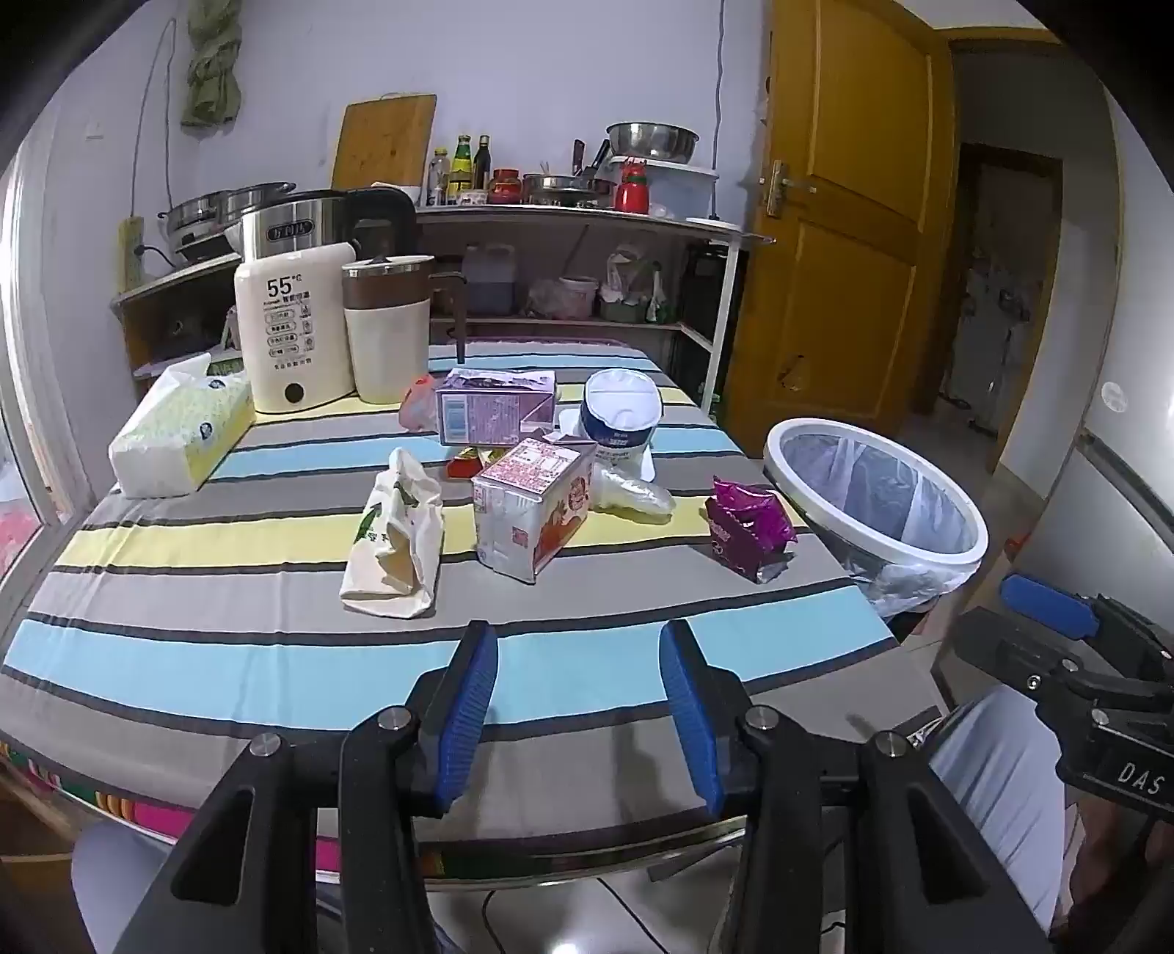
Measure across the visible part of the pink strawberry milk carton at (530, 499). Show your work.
Actual size ≈ 7.4 cm
Opposite edges: (523, 582), (536, 439)
Apparent size = sqrt((536 - 523)^2 + (582 - 439)^2) = 144 px
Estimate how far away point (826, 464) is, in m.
0.453
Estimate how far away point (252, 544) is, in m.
0.223
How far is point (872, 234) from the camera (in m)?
0.992
